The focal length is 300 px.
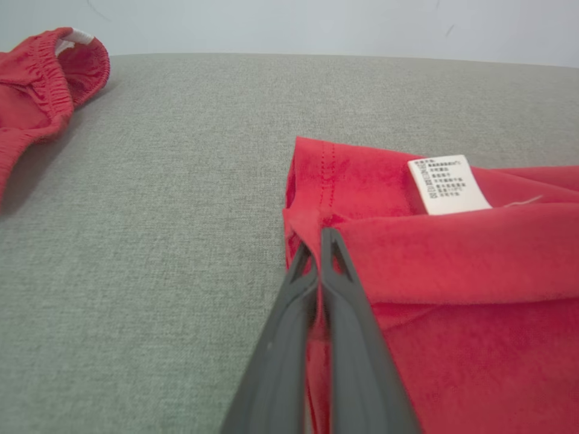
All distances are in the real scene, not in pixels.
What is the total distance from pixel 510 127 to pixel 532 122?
2.7 centimetres

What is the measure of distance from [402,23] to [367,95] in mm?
354

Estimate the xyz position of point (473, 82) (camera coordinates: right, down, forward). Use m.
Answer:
(0.181, -0.134, 0.273)

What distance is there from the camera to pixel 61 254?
152mm

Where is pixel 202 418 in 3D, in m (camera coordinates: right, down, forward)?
(-0.032, 0.075, 0.106)

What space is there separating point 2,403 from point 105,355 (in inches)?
1.64

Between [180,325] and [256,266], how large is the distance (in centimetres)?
4.2

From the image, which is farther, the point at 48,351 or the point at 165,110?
the point at 165,110

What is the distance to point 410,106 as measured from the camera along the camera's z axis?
23.3 centimetres

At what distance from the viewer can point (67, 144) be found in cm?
21.6

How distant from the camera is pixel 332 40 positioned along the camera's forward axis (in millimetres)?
512

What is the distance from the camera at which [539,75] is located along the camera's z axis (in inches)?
11.70

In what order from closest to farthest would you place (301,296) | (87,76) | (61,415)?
1. (301,296)
2. (61,415)
3. (87,76)

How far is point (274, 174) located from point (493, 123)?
0.585ft

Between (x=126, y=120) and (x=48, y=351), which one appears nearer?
(x=48, y=351)

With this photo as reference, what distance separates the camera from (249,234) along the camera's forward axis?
15.4cm

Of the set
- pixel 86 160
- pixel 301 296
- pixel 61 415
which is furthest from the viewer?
pixel 86 160

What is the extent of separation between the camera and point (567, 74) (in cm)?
30.3

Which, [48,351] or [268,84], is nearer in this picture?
[48,351]

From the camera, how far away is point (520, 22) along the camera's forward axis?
0.47 metres

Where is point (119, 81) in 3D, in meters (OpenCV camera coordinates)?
(-0.165, -0.132, 0.296)

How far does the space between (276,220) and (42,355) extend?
0.383 ft

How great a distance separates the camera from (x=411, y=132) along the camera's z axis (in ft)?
0.68
